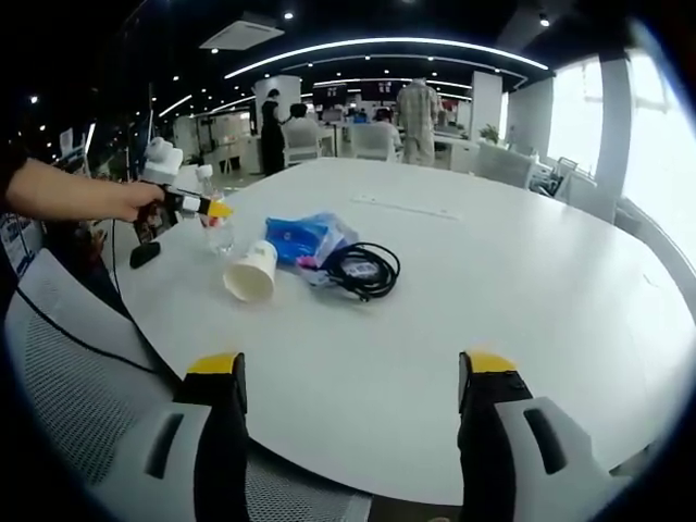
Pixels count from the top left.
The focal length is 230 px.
| the spot at x=338, y=335 camera distance | 26.2 cm |
| the spot at x=501, y=117 camera depth | 392.5 cm |
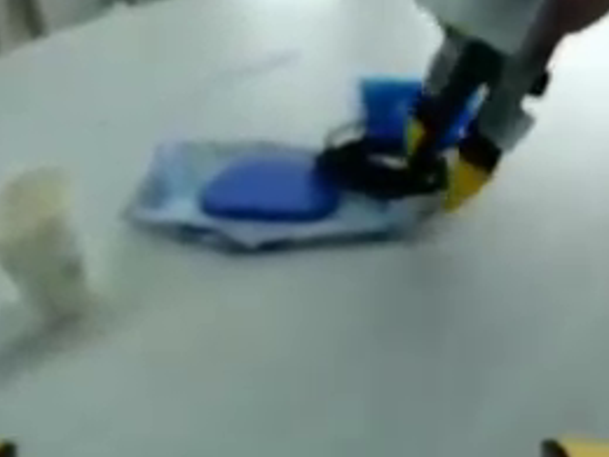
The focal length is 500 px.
| the spot at x=575, y=186 camera distance | 40.0 cm |
| the spot at x=509, y=434 camera depth | 23.1 cm |
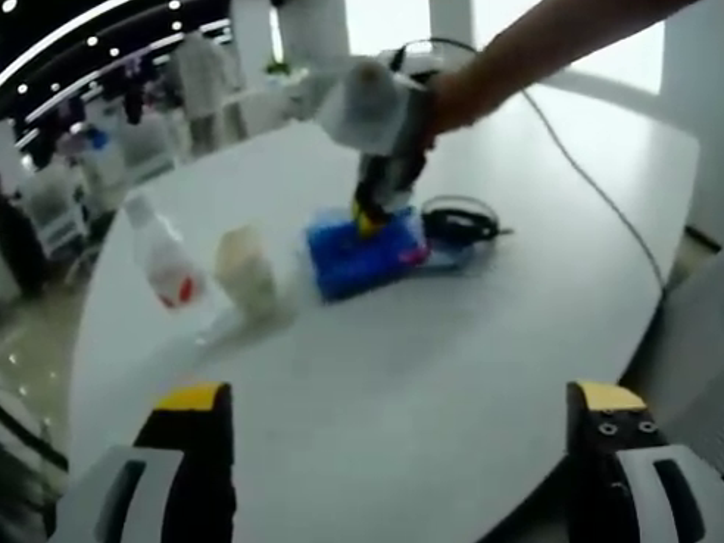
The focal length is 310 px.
| the spot at x=470, y=108 camera distance | 21.9 cm |
| the spot at x=458, y=11 camera depth | 208.5 cm |
